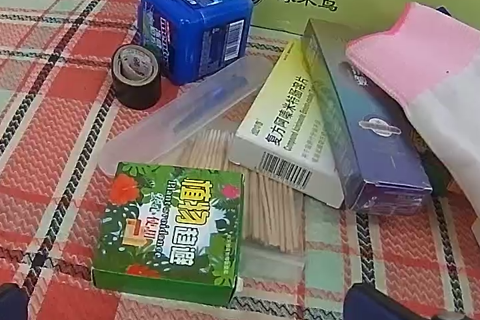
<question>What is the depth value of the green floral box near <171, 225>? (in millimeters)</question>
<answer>214 mm</answer>
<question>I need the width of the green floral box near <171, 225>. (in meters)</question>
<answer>0.061 m</answer>
